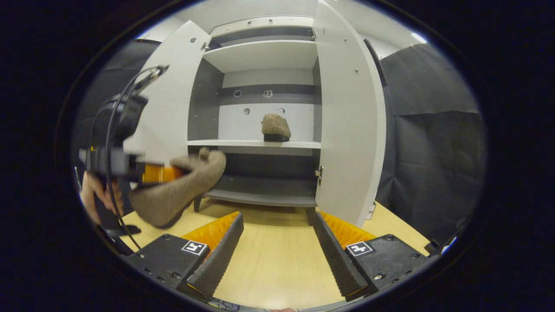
How far is point (260, 133) from me, looking through this camera? Reply in plain English.
=> About 662 mm.
How far is point (194, 114) from me, looking through this camera? Reply in plain English.
=> About 447 mm.
How far is point (264, 209) from me, looking through this camera? Reply in plain English.
=> About 551 mm.
How far is point (296, 192) from me, looking through this camera? Reply in plain English.
=> About 475 mm.
How far is point (280, 234) from me, looking through this camera? Reply in plain English.
=> About 386 mm.
How far is point (202, 141) from me, looking through this camera? Reply in plain English.
=> About 410 mm.
Taking depth into account, what's the distance between point (280, 234) and point (202, 141)? Reply in plain English.
=> Roughly 428 mm in a straight line.
